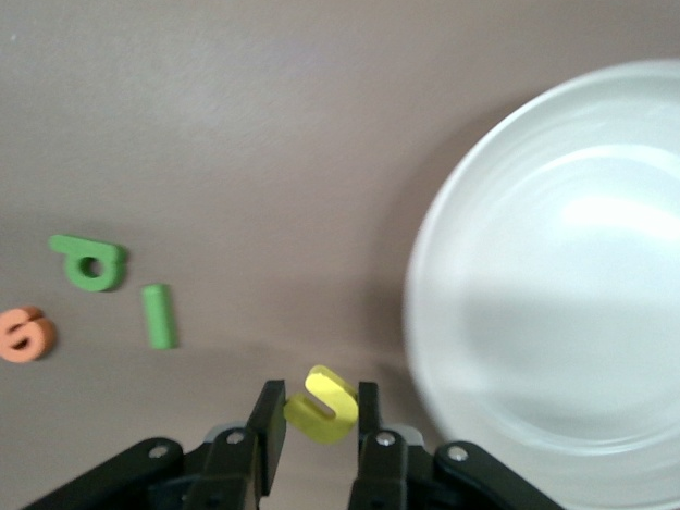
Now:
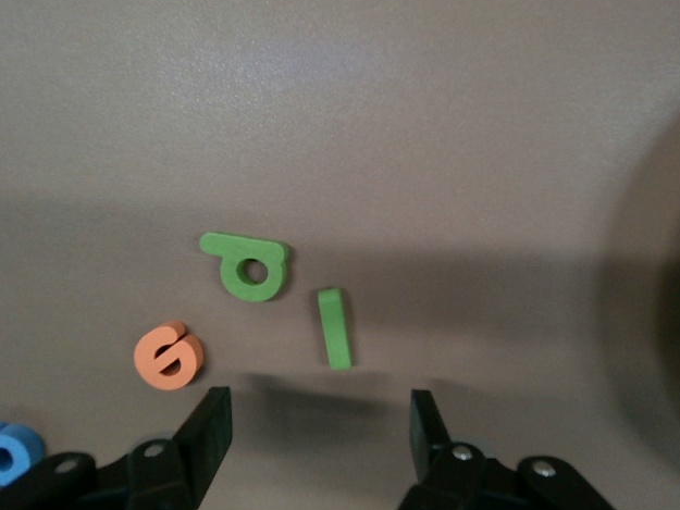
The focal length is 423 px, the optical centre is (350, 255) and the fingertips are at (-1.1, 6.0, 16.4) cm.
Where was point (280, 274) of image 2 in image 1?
[114, 271]
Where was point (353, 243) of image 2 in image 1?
[174, 250]
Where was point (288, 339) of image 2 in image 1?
[122, 323]
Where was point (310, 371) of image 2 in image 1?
[140, 350]
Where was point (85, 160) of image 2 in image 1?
out of view
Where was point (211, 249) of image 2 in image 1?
[57, 247]
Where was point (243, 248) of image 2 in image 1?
[83, 248]
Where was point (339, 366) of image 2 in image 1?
[159, 346]
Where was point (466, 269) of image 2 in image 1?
[262, 277]
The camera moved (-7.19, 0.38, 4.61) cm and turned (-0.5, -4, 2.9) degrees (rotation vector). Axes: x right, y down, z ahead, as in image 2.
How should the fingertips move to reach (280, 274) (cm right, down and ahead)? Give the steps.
Same point in image 1: (114, 271)
Lens distortion: small
With the camera's turn undone = (114, 271) rotated by (0.5, 4, -2.9) degrees = (152, 278)
Shift in x = 152 - 280 = -128 px
Pixels from centre = 152 - 350 = -198 px
Depth = (focal length × move right - pixels from centre × move ahead) / shift = (423 × (-7.19) - (-198) × 4.61) / (-128) = (-3041.37 - (-912.78)) / (-128) = -2128.59 / (-128) = 16.6 cm
Right of the camera = (x - centre x) × depth / focal length = (280 - 350) × 16.6 / 423 = -2.7 cm
Down from the camera = (y - centre y) × depth / focal length = (274 - 255) × 16.6 / 423 = 0.7 cm
From the fingertips = (right, down, depth) - fingertips = (-2.7, 0.7, 16.6) - (-1.1, 6.0, 16.4) = (-1.6, -5.3, 0.2) cm
If I closed now, would that point be between the fingertips? no
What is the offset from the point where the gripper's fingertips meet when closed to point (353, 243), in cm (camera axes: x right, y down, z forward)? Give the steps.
Same point in image 1: (174, 250)
Lens distortion: small
With the camera's turn undone = (174, 250) rotated by (0.5, 4, -2.9) degrees = (208, 254)
Shift in x = 208 - 353 = -145 px
Pixels from centre = 208 - 350 = -142 px
Depth = (focal length × move right - pixels from centre × move ahead) / shift = (423 × (-7.19) - (-142) × 4.61) / (-145) = (-3041.37 - (-654.62)) / (-145) = -2386.75 / (-145) = 16.5 cm
Right of the camera = (x - centre x) × depth / focal length = (353 - 350) × 16.5 / 423 = 0.1 cm
Down from the camera = (y - centre y) × depth / focal length = (243 - 255) × 16.5 / 423 = -0.5 cm
From the fingertips = (right, down, depth) - fingertips = (0.1, -0.5, 16.5) - (-1.1, 6.0, 16.4) = (1.2, -6.5, 0.1) cm
If I closed now, would that point be between the fingertips? no
